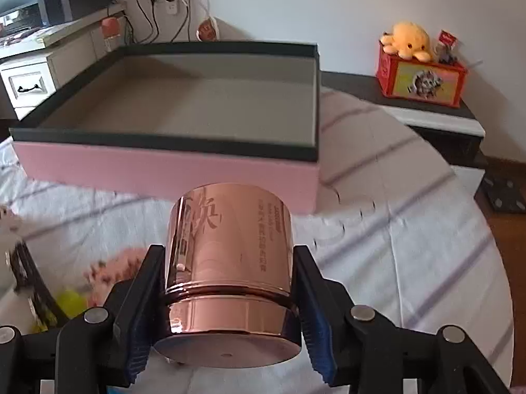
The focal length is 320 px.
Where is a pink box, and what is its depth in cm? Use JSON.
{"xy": [161, 121], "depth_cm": 34.2}
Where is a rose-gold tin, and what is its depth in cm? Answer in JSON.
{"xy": [228, 307], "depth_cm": 7.9}
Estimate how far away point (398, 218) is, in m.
0.211
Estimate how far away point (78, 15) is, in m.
1.032
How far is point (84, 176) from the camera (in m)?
0.260
